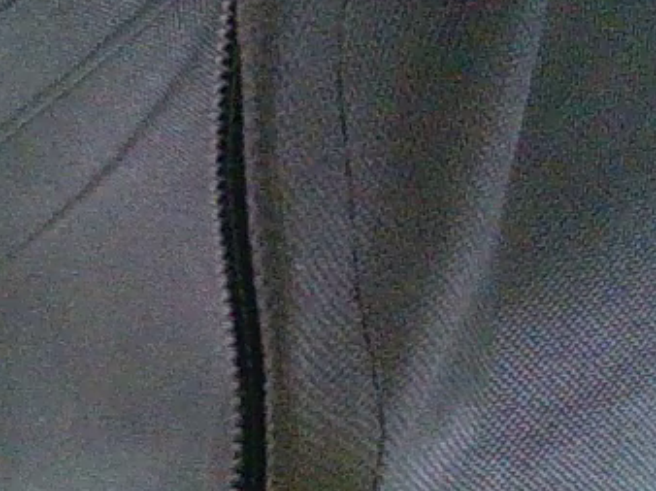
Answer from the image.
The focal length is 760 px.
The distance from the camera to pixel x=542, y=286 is 11.7 cm.
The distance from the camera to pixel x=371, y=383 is 8.8 cm.
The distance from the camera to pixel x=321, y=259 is 8.5 cm.
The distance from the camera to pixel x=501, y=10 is 10.4 cm.
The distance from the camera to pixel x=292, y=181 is 8.2 cm.
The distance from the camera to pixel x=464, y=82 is 10.4 cm.
